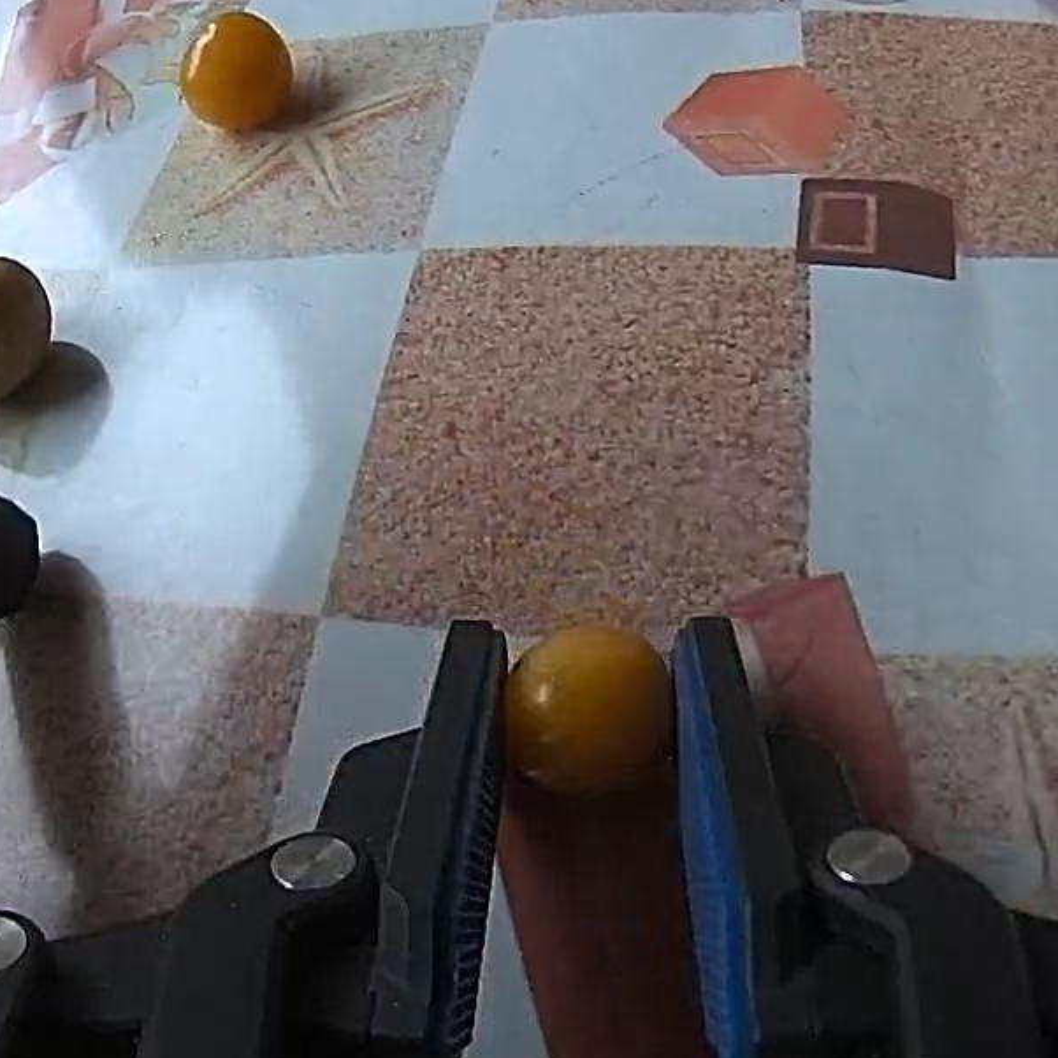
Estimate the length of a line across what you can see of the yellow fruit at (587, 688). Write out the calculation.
Real span ≈ 1.8 cm
Edge pixels: (587, 626), (587, 793)
Apparent span = 793 - 626 = 167 px
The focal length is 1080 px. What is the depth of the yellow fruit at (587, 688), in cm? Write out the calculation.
Depth = focal length * real span / apparent span = 1080 * 1.8 / 167 = 11.6 cm
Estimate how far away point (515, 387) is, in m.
0.160
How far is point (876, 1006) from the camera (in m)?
0.065
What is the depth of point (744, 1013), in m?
0.065
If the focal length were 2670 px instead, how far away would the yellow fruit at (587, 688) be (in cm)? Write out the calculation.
Depth = focal length * real span / apparent span = 2670 * 1.8 / 167 = 28.8 cm
